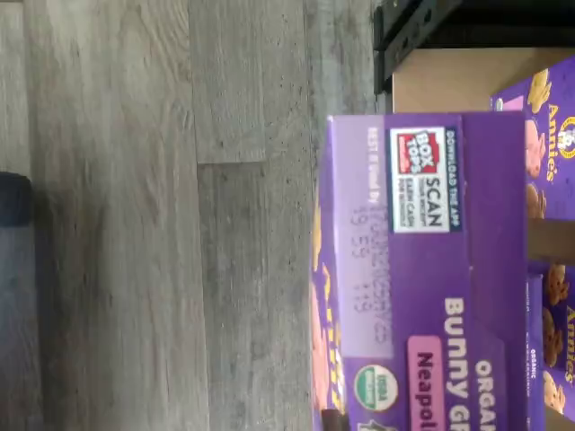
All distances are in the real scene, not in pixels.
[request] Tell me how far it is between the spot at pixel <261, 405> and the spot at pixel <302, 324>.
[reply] About 4 in
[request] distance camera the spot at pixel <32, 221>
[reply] About 26 in
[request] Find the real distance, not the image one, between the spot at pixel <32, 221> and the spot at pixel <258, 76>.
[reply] About 13 in
